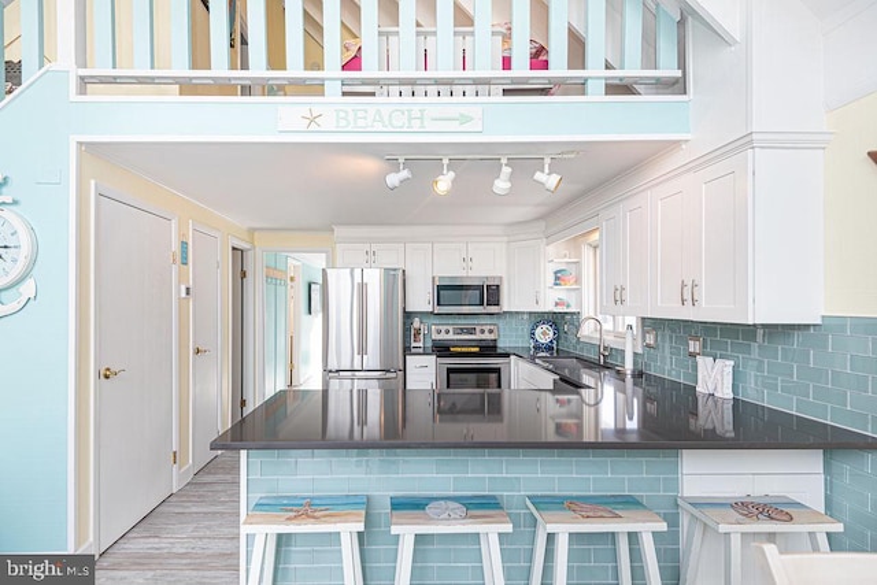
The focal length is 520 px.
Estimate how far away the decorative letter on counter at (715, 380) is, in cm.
256.6
